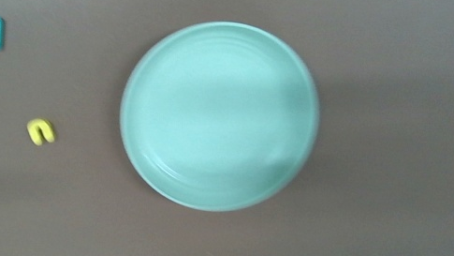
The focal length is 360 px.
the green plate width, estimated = 20.0 centimetres
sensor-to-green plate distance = 38.6 centimetres
